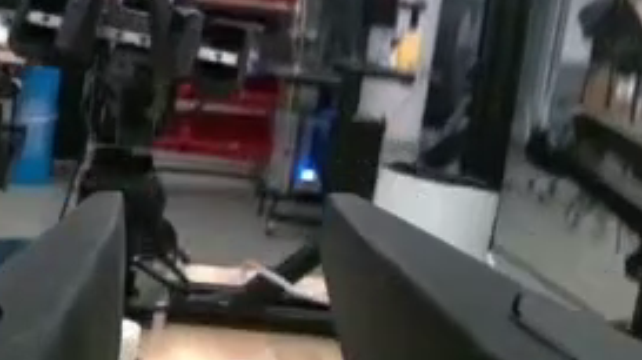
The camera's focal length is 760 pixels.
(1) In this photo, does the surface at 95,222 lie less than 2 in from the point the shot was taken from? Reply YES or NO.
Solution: NO
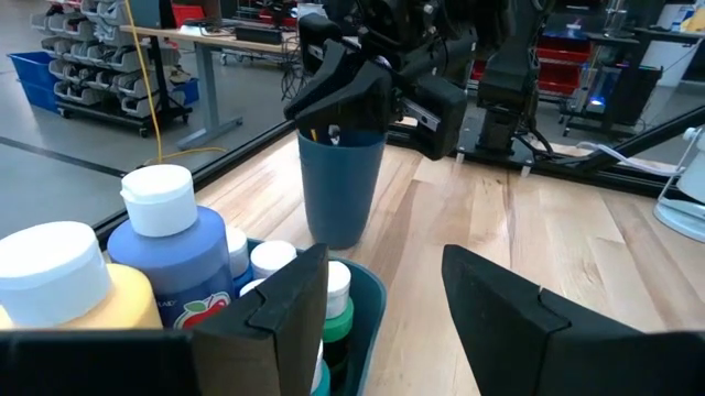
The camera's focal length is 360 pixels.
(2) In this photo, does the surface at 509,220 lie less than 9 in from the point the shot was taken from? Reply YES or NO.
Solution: NO
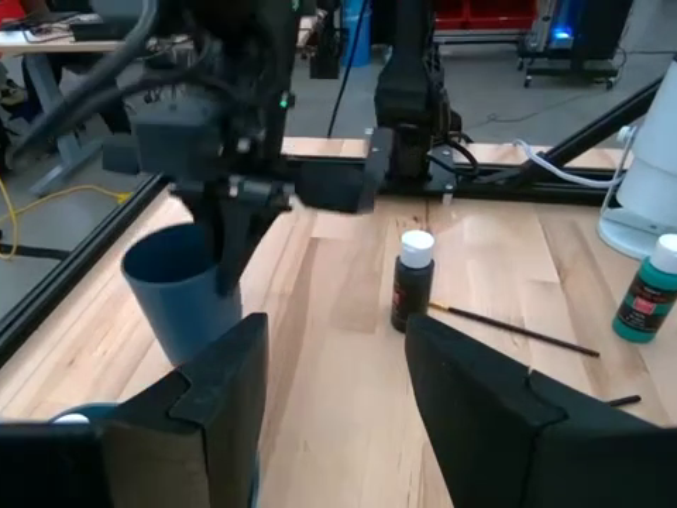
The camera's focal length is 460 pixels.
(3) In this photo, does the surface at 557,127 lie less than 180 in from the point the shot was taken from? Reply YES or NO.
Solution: YES
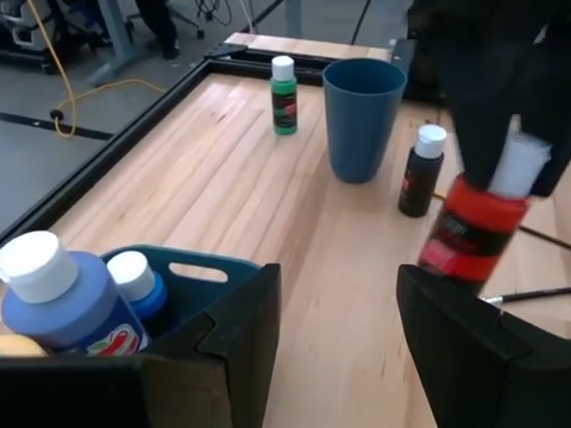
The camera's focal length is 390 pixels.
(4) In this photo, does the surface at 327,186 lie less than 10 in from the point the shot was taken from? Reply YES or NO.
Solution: NO
